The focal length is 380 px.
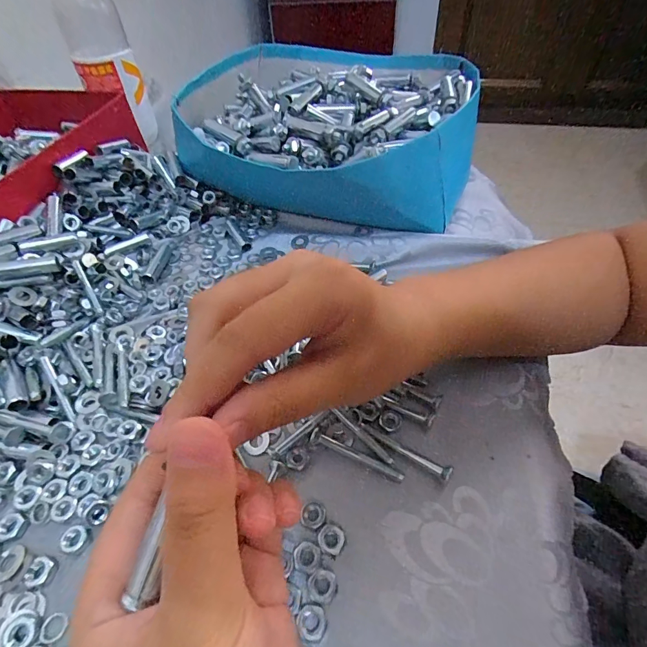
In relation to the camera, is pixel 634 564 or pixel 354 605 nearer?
pixel 354 605

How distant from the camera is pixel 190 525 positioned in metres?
0.101

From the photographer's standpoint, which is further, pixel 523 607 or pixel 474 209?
pixel 474 209

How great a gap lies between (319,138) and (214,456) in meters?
0.279

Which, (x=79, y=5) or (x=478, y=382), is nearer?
(x=478, y=382)

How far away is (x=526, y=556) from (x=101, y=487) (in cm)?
22.6

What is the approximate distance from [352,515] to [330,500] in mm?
14

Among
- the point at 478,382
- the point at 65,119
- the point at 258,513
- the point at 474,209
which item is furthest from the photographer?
the point at 65,119

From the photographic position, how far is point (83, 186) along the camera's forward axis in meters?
0.348

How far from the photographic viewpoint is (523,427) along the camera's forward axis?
0.236 m

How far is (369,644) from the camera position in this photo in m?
0.170

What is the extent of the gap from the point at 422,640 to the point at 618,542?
223 mm

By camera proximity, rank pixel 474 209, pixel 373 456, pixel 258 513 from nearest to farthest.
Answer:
pixel 258 513
pixel 373 456
pixel 474 209

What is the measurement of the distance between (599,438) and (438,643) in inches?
41.65

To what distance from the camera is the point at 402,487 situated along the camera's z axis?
214mm

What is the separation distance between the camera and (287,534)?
201 mm

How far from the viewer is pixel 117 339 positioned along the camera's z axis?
281mm

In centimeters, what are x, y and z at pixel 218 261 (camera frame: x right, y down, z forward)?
(-9.3, -5.5, 34.1)

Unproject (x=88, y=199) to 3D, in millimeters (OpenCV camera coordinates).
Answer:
(-213, -112, 349)

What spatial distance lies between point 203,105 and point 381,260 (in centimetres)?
27.4

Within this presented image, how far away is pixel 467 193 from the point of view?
15.59 inches

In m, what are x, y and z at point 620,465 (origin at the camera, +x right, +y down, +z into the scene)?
(0.255, 0.122, 0.330)

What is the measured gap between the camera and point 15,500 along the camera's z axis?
21.0 centimetres
